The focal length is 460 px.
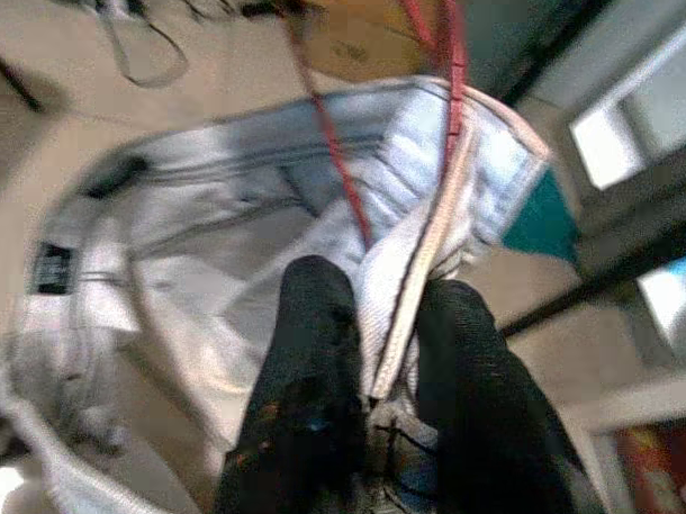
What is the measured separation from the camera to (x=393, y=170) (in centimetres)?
11.4

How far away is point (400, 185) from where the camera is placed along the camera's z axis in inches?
4.47

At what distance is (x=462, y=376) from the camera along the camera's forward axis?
6.7 centimetres

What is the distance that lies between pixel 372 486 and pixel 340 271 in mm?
36

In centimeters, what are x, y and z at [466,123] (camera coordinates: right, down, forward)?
(2.5, -2.7, 9.1)

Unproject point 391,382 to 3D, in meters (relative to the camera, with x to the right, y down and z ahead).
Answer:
(0.008, 0.021, 0.077)

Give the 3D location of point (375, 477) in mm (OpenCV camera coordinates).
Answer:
(5, 34, 70)

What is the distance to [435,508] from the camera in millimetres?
67

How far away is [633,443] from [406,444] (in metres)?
1.138

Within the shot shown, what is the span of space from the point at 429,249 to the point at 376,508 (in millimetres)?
44

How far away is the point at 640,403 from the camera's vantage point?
90.2 cm

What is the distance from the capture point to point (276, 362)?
6.7cm

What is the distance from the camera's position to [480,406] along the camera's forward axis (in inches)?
2.47

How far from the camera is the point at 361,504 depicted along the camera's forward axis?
6.5 centimetres

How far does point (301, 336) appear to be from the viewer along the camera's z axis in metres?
0.069
